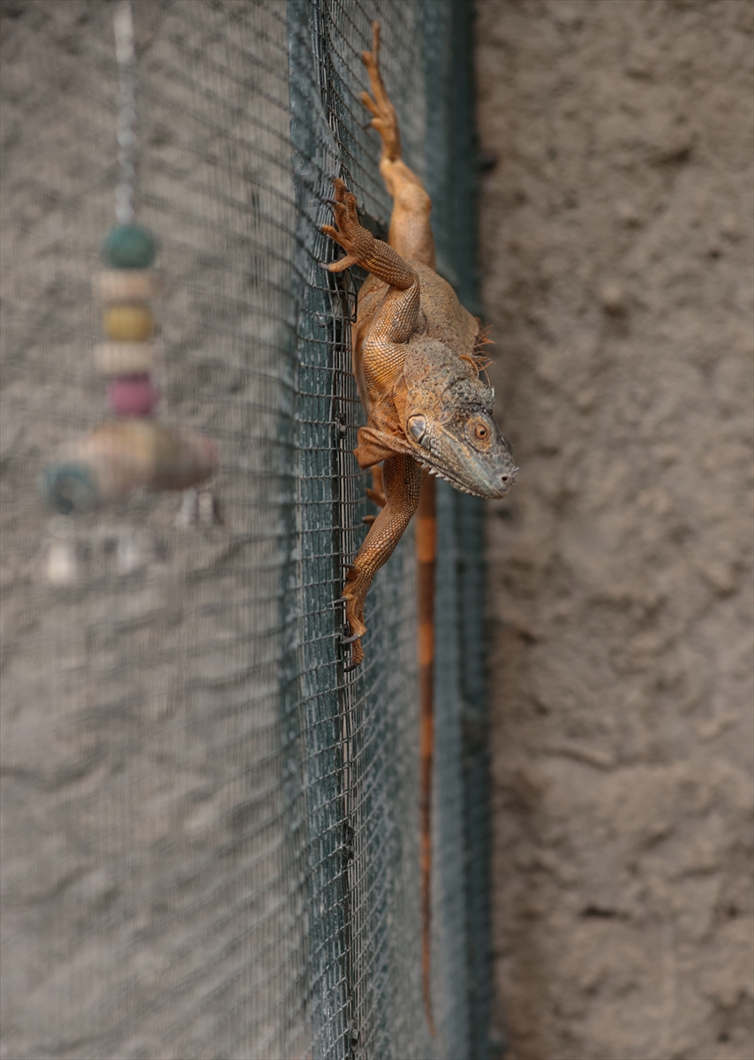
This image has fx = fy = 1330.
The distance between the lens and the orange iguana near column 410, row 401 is 71.8 cm.
